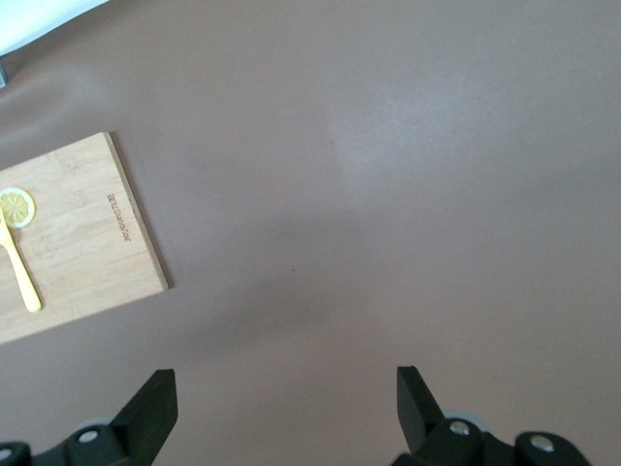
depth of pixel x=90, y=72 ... 52.1cm
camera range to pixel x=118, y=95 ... 52.3cm
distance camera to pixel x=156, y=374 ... 15.6cm
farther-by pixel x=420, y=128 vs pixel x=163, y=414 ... 36.0cm
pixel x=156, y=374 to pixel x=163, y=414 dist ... 2.2cm
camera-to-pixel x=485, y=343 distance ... 53.3cm
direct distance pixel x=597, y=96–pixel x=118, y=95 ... 63.7cm
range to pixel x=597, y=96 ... 47.5cm
